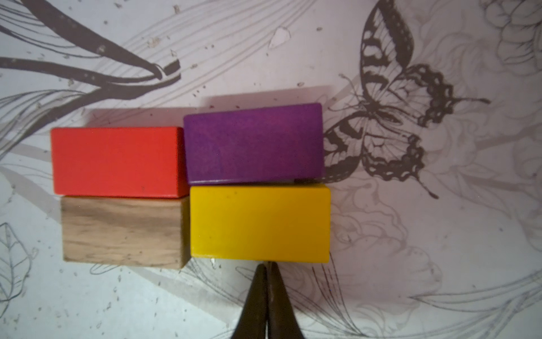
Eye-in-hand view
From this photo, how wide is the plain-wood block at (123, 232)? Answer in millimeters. 29
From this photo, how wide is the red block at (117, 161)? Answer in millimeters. 29
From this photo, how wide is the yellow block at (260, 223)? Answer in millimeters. 30
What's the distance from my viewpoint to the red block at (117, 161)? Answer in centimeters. 8.6
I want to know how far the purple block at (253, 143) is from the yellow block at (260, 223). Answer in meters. 0.032
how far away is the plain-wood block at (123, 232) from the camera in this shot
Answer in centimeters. 8.8
